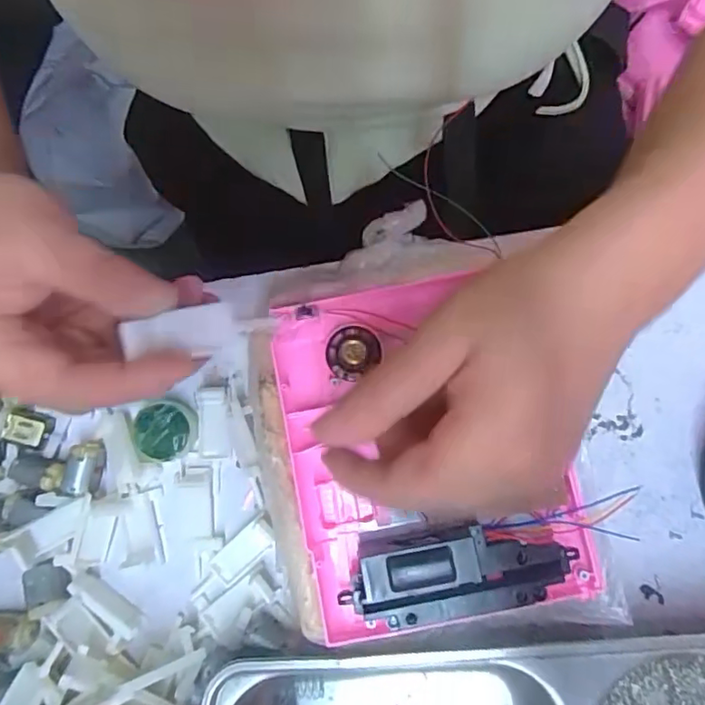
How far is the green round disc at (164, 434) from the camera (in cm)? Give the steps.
Endpoints: (131, 431), (197, 431)
Actual size ≈ 3.7 cm
Apparent size = 197 − 131 = 66 px
Focal length ≈ 550 px
Depth = focal length × actual size / apparent size = 550 × 3.7 / 66 = 30.8 cm
